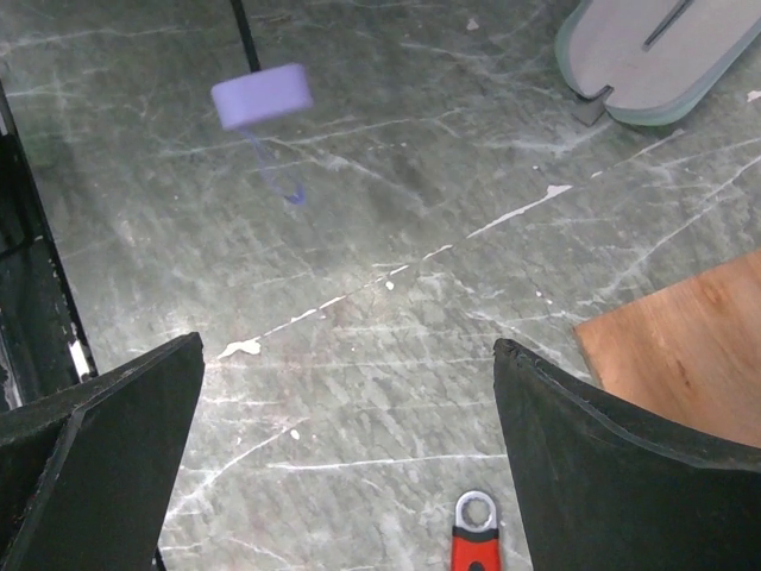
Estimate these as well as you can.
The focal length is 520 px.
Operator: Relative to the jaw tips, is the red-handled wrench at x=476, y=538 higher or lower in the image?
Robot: lower
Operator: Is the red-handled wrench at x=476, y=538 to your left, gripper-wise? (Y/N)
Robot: N
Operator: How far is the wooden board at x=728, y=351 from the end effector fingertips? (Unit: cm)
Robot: 37.3 cm
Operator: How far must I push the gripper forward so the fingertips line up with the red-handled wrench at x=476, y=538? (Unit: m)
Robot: 0.018 m
